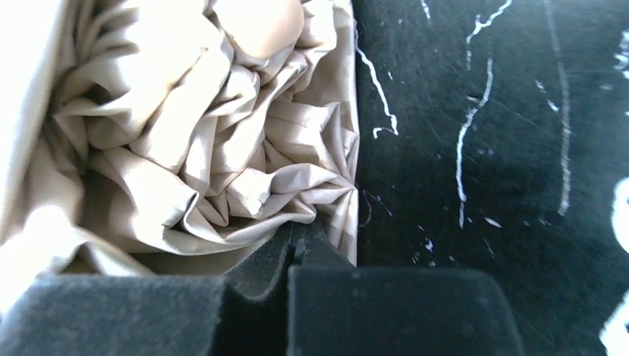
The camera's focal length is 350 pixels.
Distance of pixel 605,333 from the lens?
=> ~99 mm
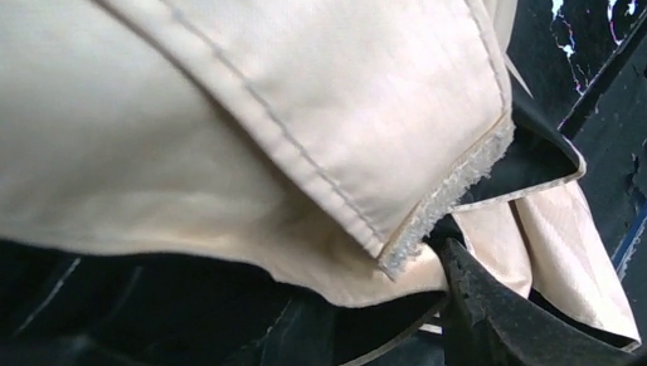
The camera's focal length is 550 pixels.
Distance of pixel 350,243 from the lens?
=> ~106 mm
